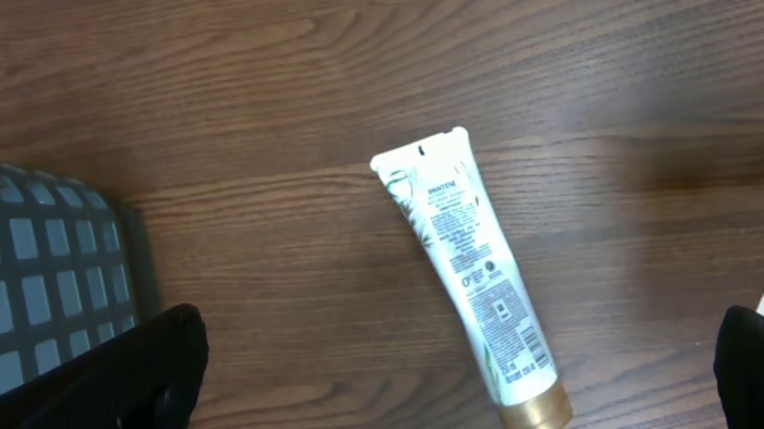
The axial distance from the jaws to the gold cap seen at (538, 405) is 13.9cm.
Relative to where the jaws point in the wrist view, the gold cap seen at (538, 405) is 20.5cm down.
Measured sideways from the fingers, the position of the tube seen at (429, 175) is 1.8cm left.
Aligning the TCP with the gold cap seen at (538, 405) requires a shift to the right.
The along-axis distance from the fingertips to the tube seen at (429, 175) works out to 23.4cm.
